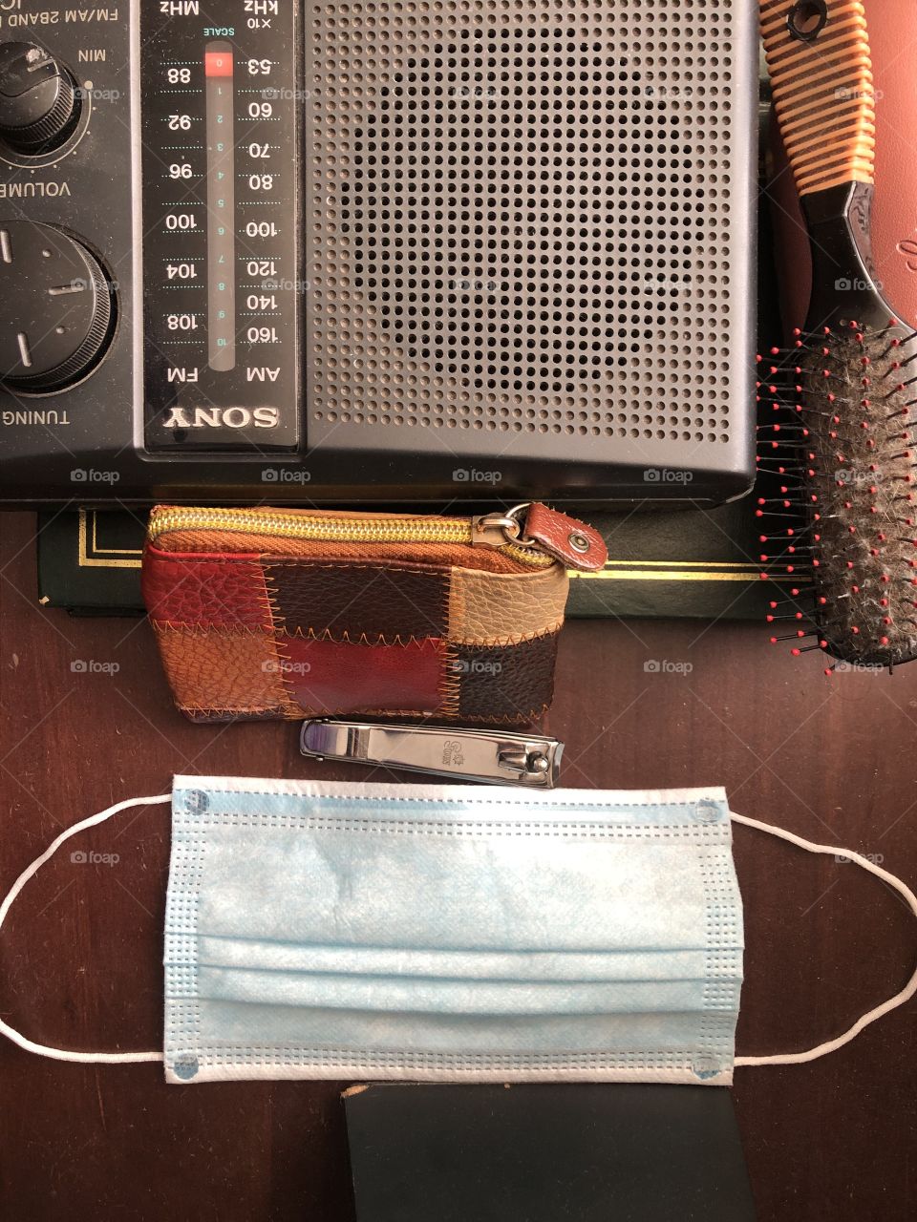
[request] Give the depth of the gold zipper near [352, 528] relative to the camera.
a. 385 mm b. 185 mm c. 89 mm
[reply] a.
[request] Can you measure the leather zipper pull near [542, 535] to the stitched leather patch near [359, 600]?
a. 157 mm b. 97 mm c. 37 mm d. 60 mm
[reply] d.
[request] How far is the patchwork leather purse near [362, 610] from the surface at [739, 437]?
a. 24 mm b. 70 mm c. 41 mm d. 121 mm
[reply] d.
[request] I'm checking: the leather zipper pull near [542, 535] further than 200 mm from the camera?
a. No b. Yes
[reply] b.
